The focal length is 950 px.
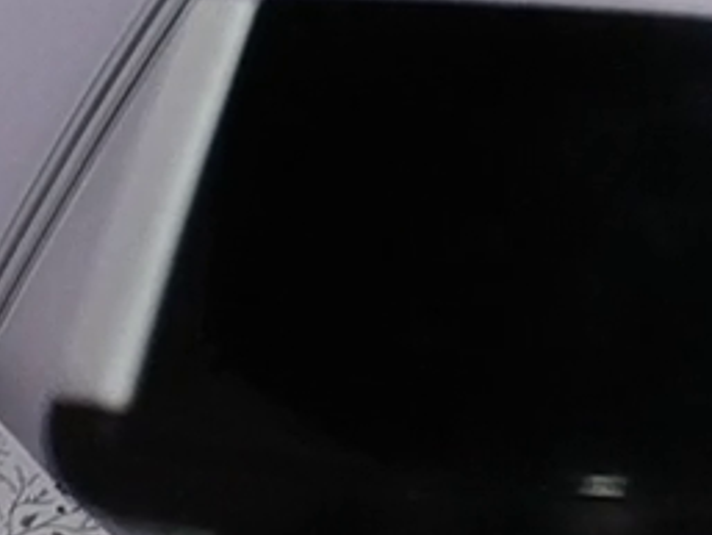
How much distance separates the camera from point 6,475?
79.1 centimetres

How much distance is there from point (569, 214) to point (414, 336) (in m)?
0.010

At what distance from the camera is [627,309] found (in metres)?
0.047

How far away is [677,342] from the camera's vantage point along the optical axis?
0.045m

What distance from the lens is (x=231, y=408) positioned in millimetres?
49

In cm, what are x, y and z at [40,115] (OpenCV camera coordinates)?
(-29.0, -13.0, 82.4)

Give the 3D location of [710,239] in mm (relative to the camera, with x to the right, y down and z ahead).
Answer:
(18, -1, 46)

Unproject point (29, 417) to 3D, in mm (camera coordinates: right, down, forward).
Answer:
(-328, 156, 912)

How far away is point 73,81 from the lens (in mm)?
835

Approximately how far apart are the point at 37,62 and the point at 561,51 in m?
0.797

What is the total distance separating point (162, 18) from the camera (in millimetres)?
851

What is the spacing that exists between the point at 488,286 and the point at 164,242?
0.059 ft

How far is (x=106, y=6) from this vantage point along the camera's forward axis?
0.802 m

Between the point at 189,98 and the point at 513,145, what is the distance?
0.019 m

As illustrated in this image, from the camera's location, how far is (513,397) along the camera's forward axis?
47 millimetres

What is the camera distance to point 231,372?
0.050 meters
